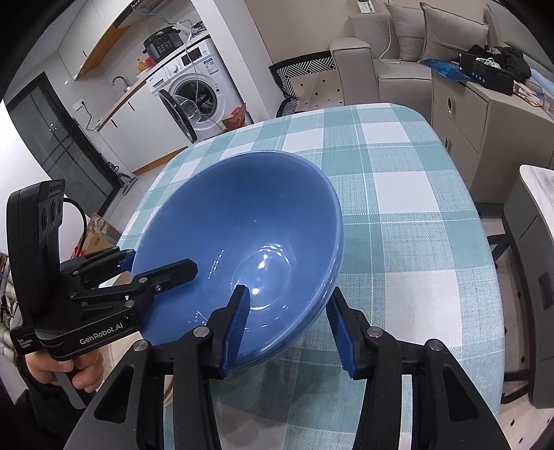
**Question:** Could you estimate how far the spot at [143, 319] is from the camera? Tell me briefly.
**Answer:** 11 cm from the camera.

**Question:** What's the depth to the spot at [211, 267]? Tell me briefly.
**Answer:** The depth is 19 cm.

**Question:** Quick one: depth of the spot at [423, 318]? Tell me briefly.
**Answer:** Estimated at 15 cm.

